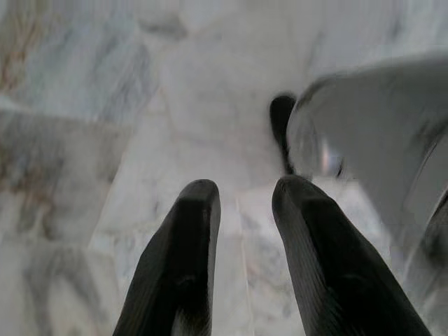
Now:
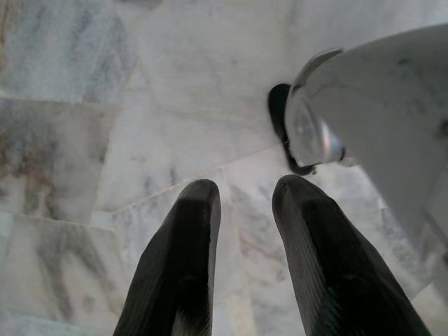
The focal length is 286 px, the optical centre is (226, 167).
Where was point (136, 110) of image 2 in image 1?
[152, 133]
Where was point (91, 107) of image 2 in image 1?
[106, 127]
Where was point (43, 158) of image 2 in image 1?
[47, 175]
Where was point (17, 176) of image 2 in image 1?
[15, 192]
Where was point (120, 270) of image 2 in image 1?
[116, 299]
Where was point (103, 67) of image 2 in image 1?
[123, 89]
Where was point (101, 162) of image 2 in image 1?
[110, 182]
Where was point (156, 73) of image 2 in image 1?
[176, 100]
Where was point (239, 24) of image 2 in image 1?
[261, 61]
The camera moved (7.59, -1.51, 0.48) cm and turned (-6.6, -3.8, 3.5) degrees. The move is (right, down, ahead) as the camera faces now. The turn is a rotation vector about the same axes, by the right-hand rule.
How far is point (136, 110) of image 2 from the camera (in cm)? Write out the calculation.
In image 1: (152, 133)
Lens distortion: small
Without the rotation = (152, 133) rotated by (6.6, 3.8, -3.5) degrees = (168, 104)
Disparity in x = 168 − 136 = 32 px
Pixels from centre = 168 − 226 = -58 px
Depth = (focal length × move right − pixels from centre × move ahead) / disparity = (286 × 7.59 − (-58) × 0.48) / 32 = (2170.74 − (-27.84)) / 32 = 2198.58 / 32 = 68.7 cm
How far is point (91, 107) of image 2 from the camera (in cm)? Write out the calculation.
In image 1: (106, 127)
Lens distortion: small
Without the rotation = (106, 127) rotated by (6.6, 3.8, -3.5) degrees = (122, 101)
Disparity in x = 122 − 91 = 31 px
Pixels from centre = 122 − 226 = -104 px
Depth = (focal length × move right − pixels from centre × move ahead) / disparity = (286 × 7.59 − (-104) × 0.48) / 31 = (2170.74 − (-49.92)) / 31 = 2220.66 / 31 = 71.6 cm
